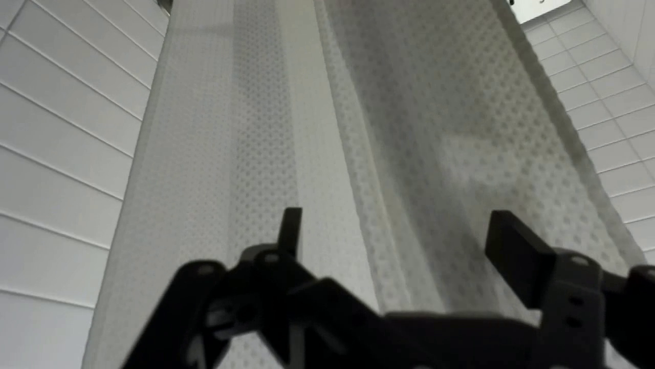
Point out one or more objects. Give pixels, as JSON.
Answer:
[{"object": "curtain", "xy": [327, 128]}]

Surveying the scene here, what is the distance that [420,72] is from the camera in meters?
0.208

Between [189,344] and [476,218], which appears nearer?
[189,344]

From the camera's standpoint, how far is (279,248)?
123 millimetres

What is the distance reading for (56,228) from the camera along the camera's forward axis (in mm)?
477

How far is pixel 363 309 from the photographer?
88 mm

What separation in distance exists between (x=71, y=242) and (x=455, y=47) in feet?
1.695

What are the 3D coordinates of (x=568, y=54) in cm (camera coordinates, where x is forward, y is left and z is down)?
(123.1, -78.7, -42.8)

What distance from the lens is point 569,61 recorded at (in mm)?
1218

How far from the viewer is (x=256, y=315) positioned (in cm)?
11.4

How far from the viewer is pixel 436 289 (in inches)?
6.46

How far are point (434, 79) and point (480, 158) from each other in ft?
0.171

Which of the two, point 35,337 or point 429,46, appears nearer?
point 429,46

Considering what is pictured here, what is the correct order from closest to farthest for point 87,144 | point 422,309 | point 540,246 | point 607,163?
point 540,246 → point 422,309 → point 87,144 → point 607,163

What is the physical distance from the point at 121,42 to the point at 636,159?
4.048ft

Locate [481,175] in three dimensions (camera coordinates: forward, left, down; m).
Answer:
(0.181, -0.074, -0.004)

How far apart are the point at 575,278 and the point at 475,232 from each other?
62mm

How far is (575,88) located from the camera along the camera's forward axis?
45.84 inches
